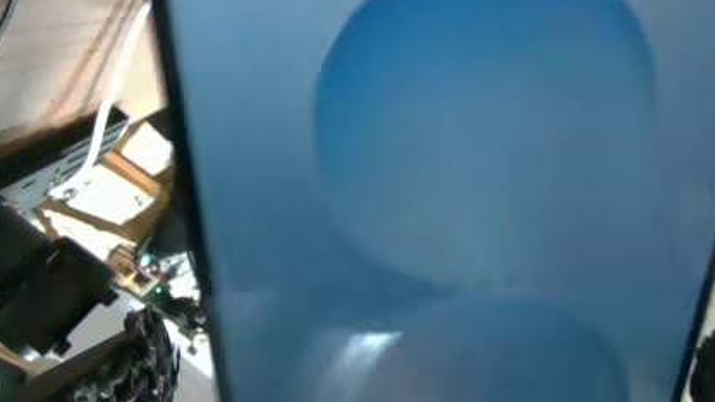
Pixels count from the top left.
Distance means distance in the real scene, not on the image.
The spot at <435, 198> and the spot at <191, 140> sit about 32 mm from each other.
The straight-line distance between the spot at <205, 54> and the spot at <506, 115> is 38 mm.
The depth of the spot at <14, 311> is 486 mm.
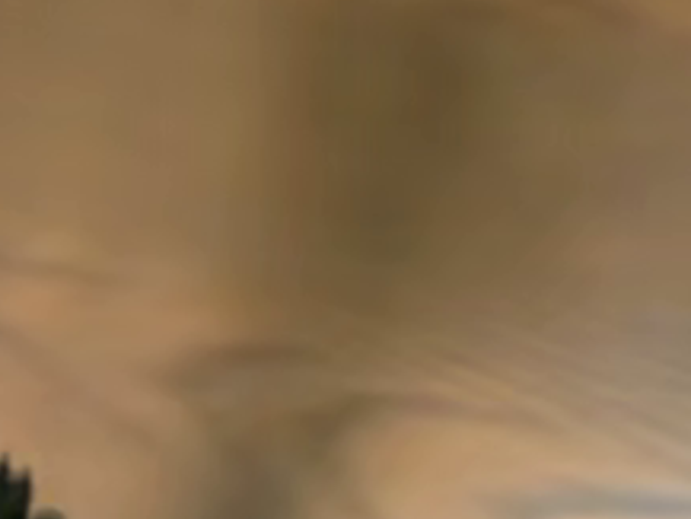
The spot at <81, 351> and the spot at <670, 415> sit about 340 mm from each other.
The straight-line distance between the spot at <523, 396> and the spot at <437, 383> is 43 mm.
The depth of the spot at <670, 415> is 402 mm.
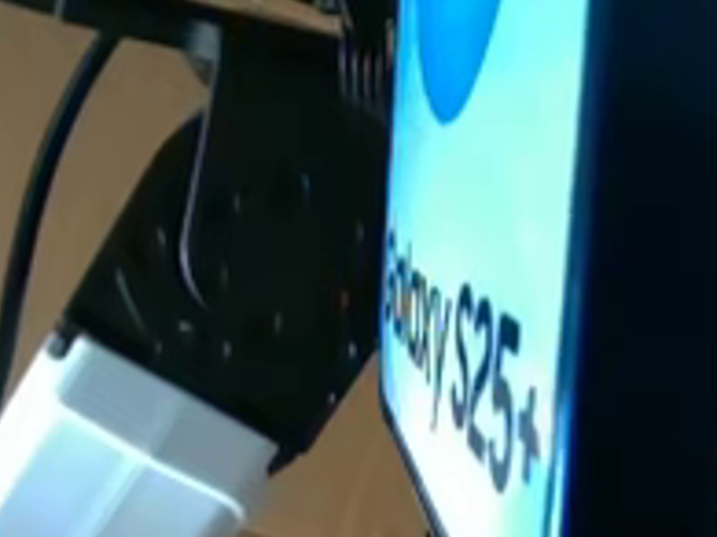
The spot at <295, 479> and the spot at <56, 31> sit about 381 mm from each other.
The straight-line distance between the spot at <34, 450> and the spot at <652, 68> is 213 mm.
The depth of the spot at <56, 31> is 914 mm.
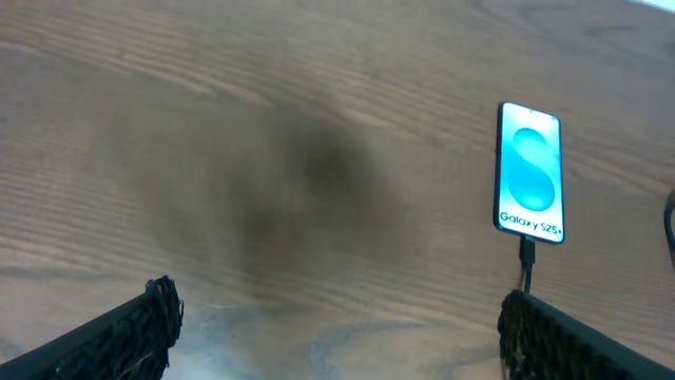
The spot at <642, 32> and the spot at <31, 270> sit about 792 mm from each other.
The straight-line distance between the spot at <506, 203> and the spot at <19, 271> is 422 mm.
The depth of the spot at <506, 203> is 348 mm.
